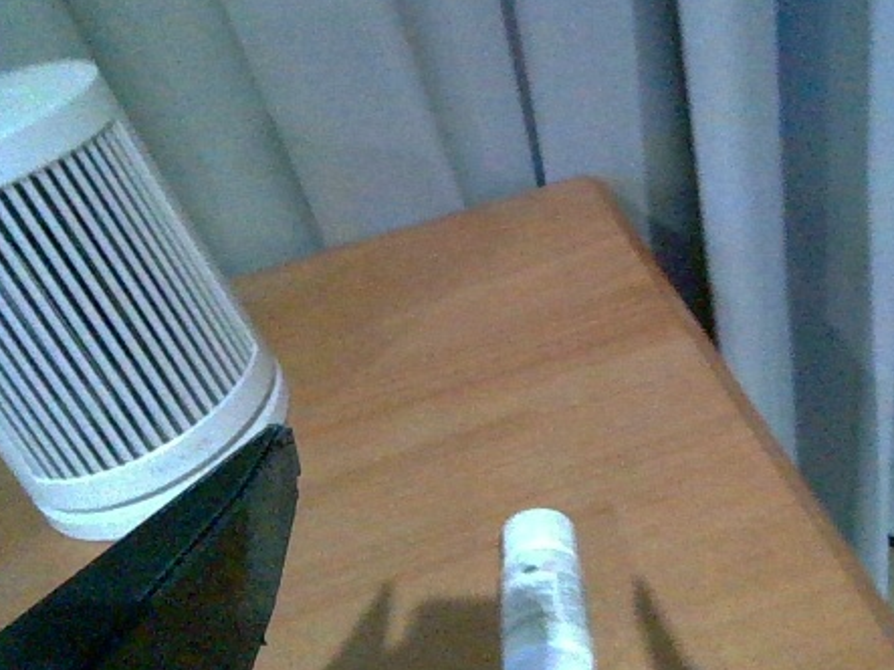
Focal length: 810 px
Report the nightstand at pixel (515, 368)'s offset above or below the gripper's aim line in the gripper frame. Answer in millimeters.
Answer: down: 171 mm
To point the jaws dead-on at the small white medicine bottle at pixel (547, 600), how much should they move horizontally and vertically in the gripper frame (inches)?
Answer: left: 0.4 in and down: 5.9 in
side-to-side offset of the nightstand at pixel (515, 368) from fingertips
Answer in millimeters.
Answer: left: 28 mm
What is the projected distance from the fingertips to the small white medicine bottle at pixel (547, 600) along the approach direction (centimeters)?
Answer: 9.6 cm
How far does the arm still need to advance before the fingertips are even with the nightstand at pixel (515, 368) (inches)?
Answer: 9.8 in
